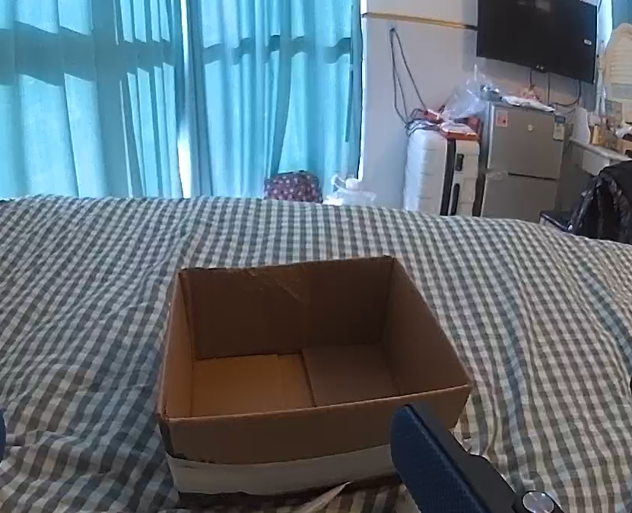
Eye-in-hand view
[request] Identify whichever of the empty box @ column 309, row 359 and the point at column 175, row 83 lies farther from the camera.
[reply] point at column 175, row 83
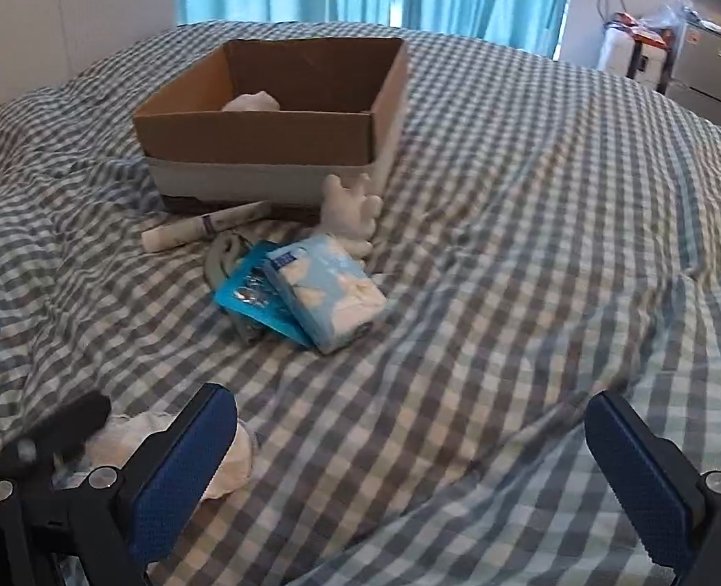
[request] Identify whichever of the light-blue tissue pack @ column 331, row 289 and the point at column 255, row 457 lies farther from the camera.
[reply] light-blue tissue pack @ column 331, row 289
